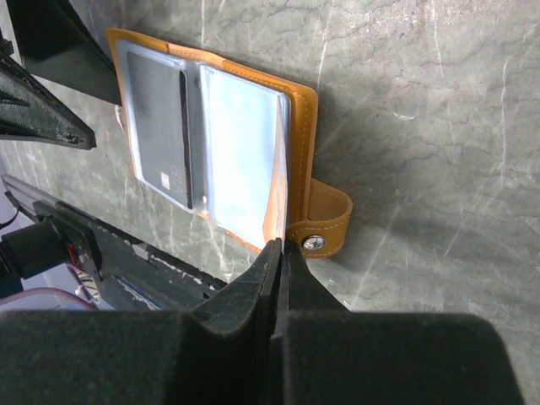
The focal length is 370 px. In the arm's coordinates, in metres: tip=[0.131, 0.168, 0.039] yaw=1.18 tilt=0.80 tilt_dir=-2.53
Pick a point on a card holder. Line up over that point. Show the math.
Card holder: pixel (319, 206)
Spot straight below the gripper: (319, 224)
Gap right in the image ≈ -0.003 m
Gap up in the image ≈ 0.006 m
Image right, in the arm's axes = (cos(yaw), sin(yaw)) = (cos(1.18), sin(1.18)) = (0.381, 0.925)
Image up, in the arm's axes = (-sin(yaw), cos(yaw)) = (-0.925, 0.381)
Move = gap right × image right + gap up × image up = -0.003 × (0.381, 0.925) + 0.006 × (-0.925, 0.381) = (-0.007, 0.000) m
New position = tip + move = (0.131, 0.168) + (-0.007, 0.000) = (0.124, 0.168) m
Distance to move = √((-0.007)² + 0.000²) = 0.007 m
Lined up to begin with (within 0.02 m)? 0.007 < 0.02, so yes
